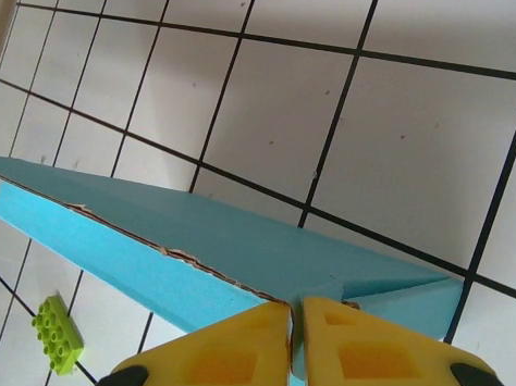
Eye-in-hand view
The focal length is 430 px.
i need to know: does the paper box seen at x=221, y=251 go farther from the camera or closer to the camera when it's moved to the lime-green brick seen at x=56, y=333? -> farther
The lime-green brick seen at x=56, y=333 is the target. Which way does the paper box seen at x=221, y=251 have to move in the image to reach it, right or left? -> left
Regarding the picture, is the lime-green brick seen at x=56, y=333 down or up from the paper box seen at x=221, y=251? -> down
